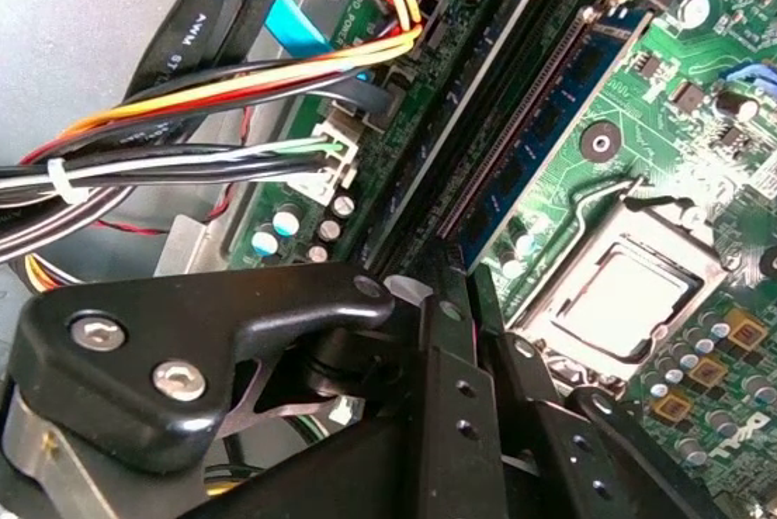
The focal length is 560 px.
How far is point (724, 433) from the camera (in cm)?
21.1
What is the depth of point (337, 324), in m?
0.108
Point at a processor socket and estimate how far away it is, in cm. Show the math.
Location: (642, 276)
Edges: (565, 354), (683, 230)
Span in the image = sqrt((683 - 565)^2 + (354 - 230)^2) = 171 px
Physical span ≈ 5.5 cm
Depth = focal length * physical span / span in the image = 560 * 5.5 / 171 = 18.0 cm
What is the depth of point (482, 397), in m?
0.098
